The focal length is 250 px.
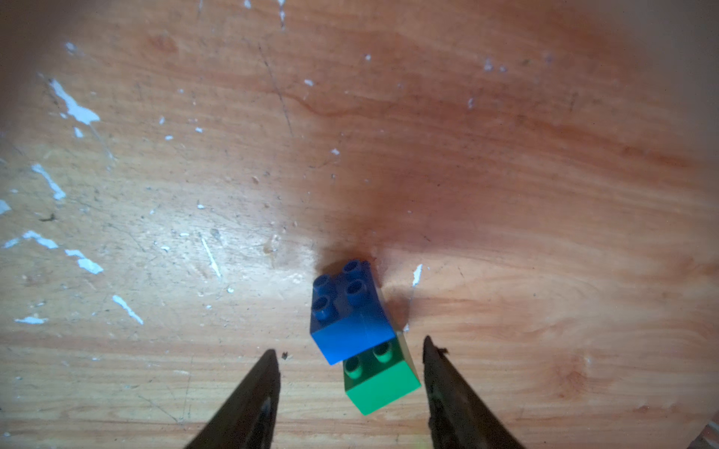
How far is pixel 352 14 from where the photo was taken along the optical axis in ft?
0.317

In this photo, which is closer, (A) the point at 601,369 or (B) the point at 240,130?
(B) the point at 240,130

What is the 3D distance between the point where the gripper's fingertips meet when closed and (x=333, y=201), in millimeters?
64

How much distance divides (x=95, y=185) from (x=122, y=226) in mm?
19

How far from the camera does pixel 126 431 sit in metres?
0.155

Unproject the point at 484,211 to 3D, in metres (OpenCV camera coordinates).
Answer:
(0.069, -0.003, 0.131)

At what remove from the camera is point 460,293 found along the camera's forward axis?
0.482 ft

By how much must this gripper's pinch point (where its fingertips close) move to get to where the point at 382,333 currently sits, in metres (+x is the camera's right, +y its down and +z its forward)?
(0.012, -0.005, 0.012)

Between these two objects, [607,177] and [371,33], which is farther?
[607,177]

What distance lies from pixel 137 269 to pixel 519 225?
0.195m

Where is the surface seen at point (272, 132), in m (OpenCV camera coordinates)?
(-0.034, -0.034, 0.108)

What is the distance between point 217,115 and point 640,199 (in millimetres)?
220

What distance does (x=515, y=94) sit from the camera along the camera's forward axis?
113mm

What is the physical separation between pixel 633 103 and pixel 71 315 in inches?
11.52

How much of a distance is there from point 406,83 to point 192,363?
0.582 ft

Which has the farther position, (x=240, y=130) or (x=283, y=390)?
(x=283, y=390)

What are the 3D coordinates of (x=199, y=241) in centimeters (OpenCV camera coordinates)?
(-7.2, 1.0, 12.0)

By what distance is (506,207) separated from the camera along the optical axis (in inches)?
5.19

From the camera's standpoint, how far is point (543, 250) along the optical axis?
143 mm

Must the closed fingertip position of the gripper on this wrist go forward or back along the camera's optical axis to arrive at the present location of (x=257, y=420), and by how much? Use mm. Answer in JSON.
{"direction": "back", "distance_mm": 21}

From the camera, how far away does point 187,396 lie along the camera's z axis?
15.1cm

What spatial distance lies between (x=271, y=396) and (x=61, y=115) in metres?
0.127

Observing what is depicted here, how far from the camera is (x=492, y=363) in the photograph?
16.9cm

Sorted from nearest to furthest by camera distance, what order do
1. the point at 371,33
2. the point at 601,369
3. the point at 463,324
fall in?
the point at 371,33 < the point at 463,324 < the point at 601,369

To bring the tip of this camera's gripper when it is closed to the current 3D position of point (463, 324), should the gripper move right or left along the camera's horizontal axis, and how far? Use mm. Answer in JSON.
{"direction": "right", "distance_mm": 68}

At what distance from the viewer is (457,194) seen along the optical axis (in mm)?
126

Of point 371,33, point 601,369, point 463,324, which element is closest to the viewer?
point 371,33
